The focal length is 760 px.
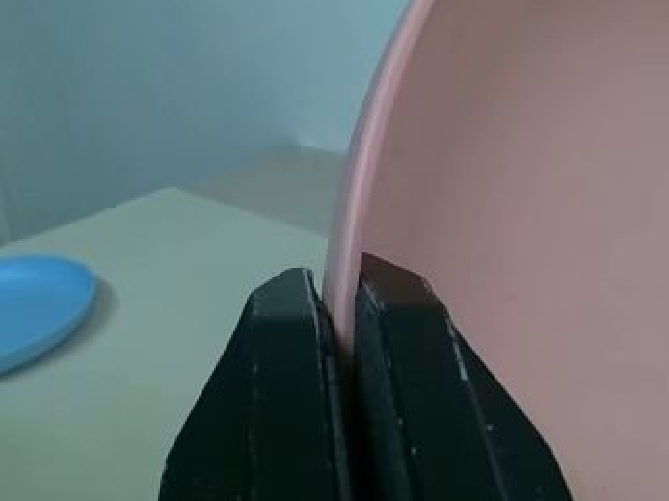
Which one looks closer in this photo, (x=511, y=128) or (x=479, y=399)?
(x=479, y=399)

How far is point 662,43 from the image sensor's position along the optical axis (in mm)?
147

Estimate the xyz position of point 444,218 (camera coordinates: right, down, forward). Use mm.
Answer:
(16, -5, 118)

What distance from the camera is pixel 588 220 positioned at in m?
0.138

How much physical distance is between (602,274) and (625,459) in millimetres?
32

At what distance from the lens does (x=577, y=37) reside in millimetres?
135

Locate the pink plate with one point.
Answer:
(615,164)

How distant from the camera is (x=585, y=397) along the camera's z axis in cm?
13.5

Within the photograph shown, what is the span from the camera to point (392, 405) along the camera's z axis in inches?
2.67

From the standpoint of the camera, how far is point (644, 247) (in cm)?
14.4

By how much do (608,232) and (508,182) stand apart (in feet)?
0.081

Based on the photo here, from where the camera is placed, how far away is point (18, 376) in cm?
54.3

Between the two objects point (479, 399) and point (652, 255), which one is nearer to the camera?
point (479, 399)

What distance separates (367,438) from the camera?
2.86 inches

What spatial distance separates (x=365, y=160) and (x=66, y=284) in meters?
0.619

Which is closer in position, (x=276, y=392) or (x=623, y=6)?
(x=276, y=392)

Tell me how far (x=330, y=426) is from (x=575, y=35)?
0.096m

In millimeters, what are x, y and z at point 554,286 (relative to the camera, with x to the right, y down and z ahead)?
(37, 6, 133)
